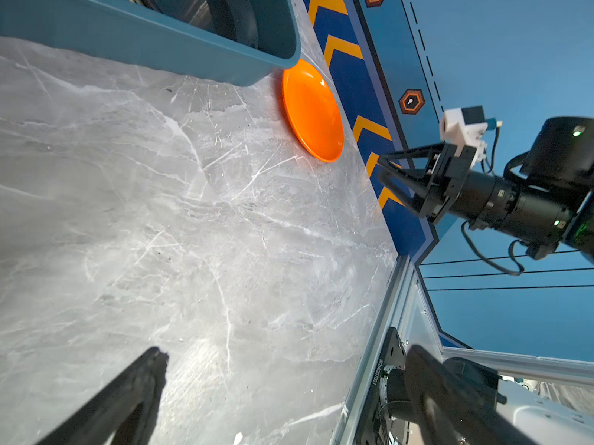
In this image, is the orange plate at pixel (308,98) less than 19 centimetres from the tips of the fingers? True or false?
False
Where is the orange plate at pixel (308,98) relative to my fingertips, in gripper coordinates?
Right: 4.1 centimetres, up: 7.0 centimetres, forward: 37.3 centimetres
